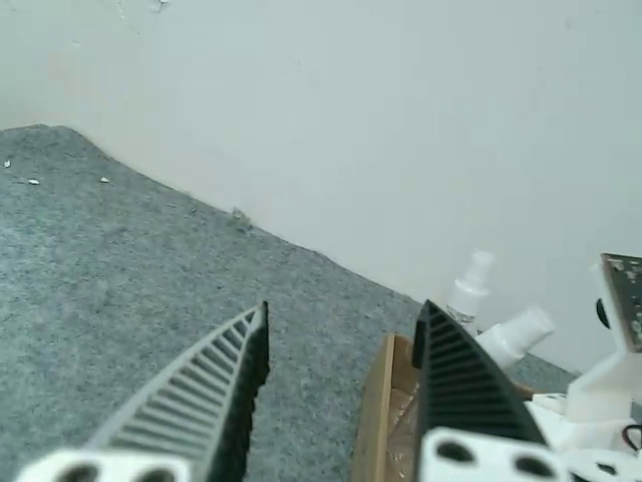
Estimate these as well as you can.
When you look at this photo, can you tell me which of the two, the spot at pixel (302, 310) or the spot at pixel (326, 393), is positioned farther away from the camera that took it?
the spot at pixel (302, 310)
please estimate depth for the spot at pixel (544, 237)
19.7 inches
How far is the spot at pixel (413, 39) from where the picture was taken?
18.0 inches
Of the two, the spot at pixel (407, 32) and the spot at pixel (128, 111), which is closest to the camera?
the spot at pixel (407, 32)
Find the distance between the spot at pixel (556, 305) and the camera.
20.8 inches
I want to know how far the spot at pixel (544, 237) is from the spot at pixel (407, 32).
10.3 inches
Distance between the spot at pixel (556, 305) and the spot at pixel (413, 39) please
13.3 inches
